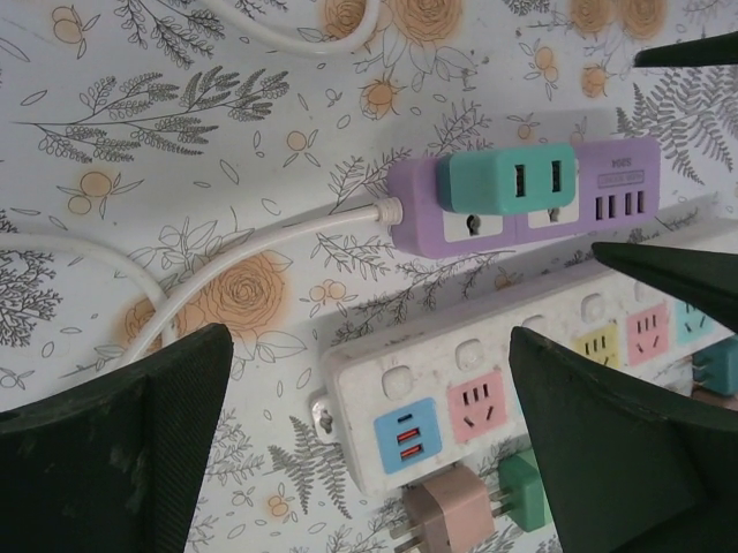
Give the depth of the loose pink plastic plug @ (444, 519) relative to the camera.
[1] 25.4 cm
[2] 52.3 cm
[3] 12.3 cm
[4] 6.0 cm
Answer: [1]
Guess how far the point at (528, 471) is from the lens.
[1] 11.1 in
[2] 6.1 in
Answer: [1]
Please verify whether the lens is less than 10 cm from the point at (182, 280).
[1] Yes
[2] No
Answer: [2]
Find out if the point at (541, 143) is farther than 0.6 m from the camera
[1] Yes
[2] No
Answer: [2]
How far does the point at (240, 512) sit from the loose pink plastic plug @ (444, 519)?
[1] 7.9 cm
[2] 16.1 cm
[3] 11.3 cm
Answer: [3]
